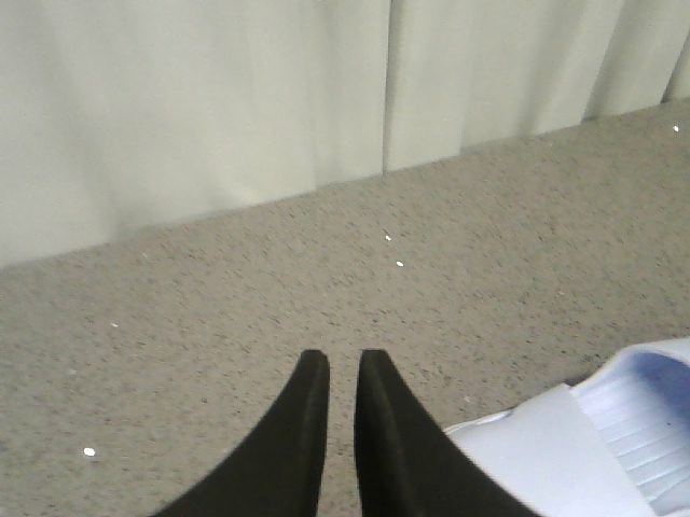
Is it the point at column 107, row 393 or the point at column 464, row 278 that's farther from the camera? Answer: The point at column 464, row 278, I'd say.
Compare the point at column 667, row 25 with the point at column 322, row 60: which one is closer to the camera? Answer: The point at column 322, row 60.
Find the real distance, not the image one, between the point at column 107, row 393 and the point at column 322, row 60. Answer: Looks like 0.280 meters.
